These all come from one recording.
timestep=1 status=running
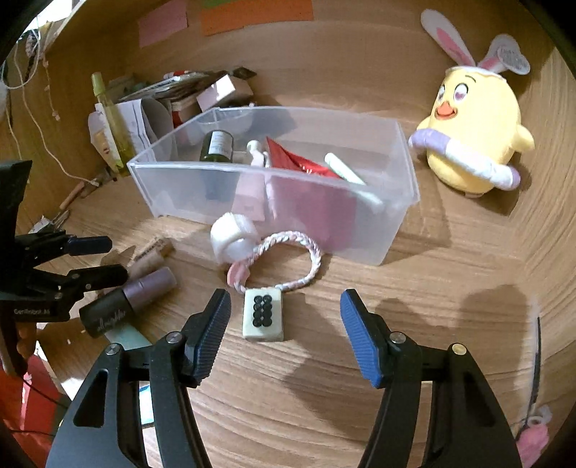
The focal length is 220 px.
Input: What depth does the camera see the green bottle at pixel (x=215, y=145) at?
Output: Its depth is about 240 millimetres.
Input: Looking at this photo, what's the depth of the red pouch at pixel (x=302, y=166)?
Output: 179 millimetres.
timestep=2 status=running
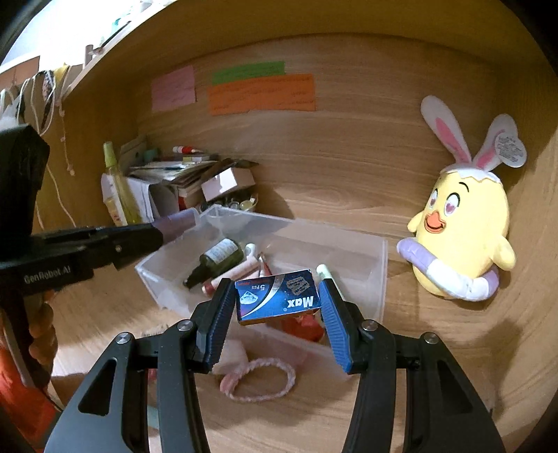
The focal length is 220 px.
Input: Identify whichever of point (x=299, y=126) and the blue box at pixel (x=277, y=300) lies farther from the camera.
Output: point (x=299, y=126)
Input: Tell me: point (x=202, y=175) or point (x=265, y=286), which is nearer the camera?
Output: Point (x=265, y=286) is nearer the lens.
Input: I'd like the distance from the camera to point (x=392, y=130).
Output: Roughly 270 millimetres from the viewpoint.
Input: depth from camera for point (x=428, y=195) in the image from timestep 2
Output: Looks like 295 millimetres.
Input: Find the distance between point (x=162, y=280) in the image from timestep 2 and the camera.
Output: 200 millimetres, roughly.
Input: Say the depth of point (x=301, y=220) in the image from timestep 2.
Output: Close to 419 millimetres.
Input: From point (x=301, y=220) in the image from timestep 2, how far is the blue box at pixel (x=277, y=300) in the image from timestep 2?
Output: Close to 312 millimetres.
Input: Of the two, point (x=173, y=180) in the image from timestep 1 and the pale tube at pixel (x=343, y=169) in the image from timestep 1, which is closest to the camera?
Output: It's point (x=173, y=180) in the image from timestep 1.
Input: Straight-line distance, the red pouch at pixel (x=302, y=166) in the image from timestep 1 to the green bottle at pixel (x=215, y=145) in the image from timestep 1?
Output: Straight line: 125 millimetres.
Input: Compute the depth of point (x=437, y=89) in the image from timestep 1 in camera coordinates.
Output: Close to 232 millimetres.
